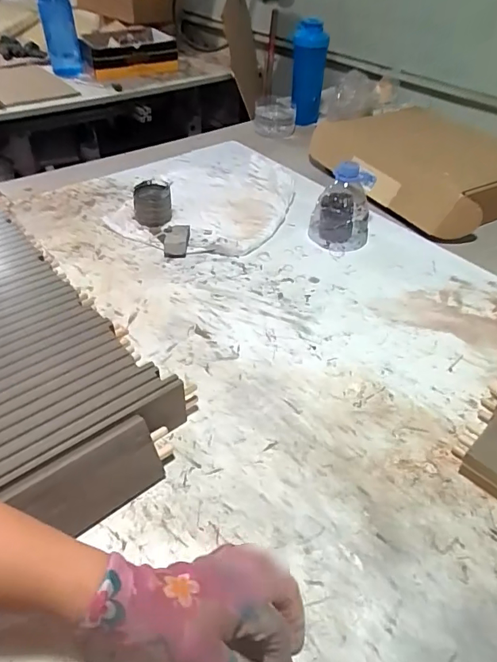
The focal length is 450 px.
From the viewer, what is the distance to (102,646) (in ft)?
1.132

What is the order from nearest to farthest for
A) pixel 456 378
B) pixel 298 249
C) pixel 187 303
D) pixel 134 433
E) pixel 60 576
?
pixel 60 576 < pixel 134 433 < pixel 456 378 < pixel 187 303 < pixel 298 249

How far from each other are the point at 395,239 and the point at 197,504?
1.889ft

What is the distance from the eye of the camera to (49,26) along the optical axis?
2.006m

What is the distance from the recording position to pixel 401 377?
562 mm

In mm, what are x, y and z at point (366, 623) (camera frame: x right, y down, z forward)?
(96, 238, 367)

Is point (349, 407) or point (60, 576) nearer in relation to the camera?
point (60, 576)

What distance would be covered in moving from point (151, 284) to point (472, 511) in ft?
1.695

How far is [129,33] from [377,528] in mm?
2597

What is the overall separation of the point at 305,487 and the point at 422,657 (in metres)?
0.161

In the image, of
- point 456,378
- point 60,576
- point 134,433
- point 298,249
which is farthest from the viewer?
point 298,249

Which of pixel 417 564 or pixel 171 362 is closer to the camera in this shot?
pixel 417 564

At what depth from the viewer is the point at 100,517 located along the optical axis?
41.1 centimetres

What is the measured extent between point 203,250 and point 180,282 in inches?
3.56

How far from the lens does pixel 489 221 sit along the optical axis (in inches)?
32.36

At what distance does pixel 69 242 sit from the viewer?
79.3cm

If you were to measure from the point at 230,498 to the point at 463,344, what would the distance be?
14.99 inches

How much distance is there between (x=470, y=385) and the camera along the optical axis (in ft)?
1.824

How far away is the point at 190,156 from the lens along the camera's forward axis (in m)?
1.076

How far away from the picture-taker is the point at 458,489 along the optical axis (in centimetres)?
45.3

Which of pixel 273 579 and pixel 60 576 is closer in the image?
pixel 60 576

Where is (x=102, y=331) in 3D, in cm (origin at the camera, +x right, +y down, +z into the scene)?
(-16.9, 0.1, 52.0)

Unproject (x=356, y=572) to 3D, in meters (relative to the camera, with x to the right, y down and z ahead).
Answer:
(0.095, 0.211, 0.395)
